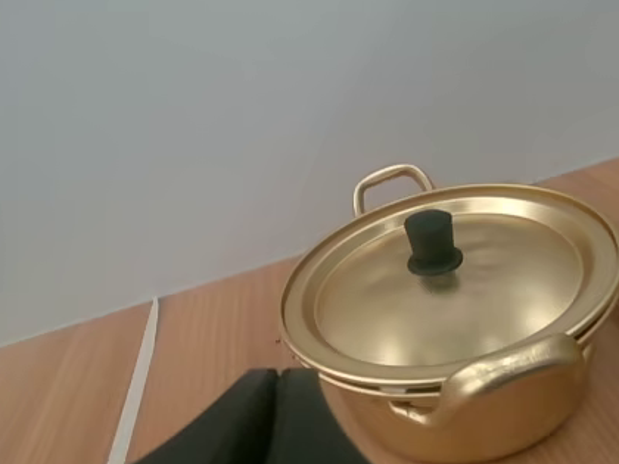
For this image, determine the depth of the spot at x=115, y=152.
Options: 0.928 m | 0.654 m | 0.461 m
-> 0.461 m
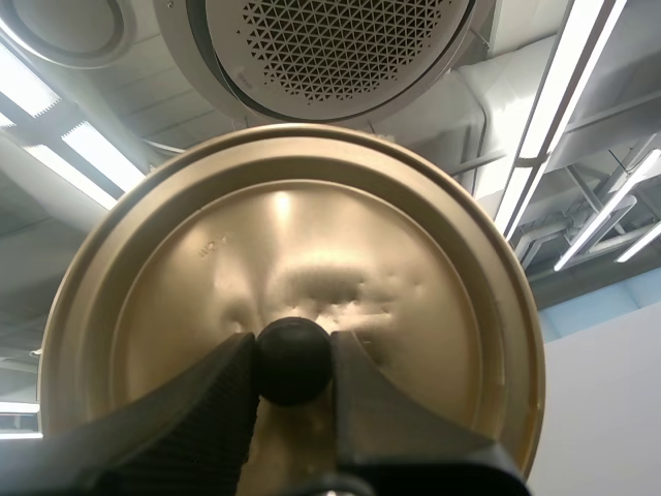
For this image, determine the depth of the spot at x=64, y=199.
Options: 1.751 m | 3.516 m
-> 1.751 m
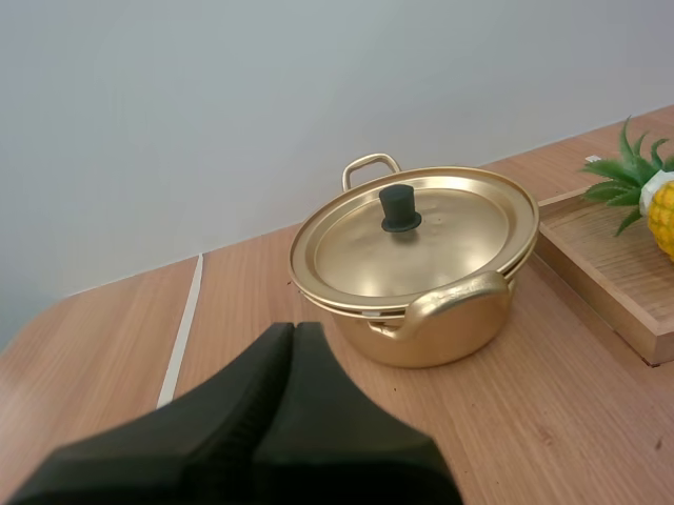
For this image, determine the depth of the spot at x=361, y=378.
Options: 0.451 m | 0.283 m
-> 0.283 m
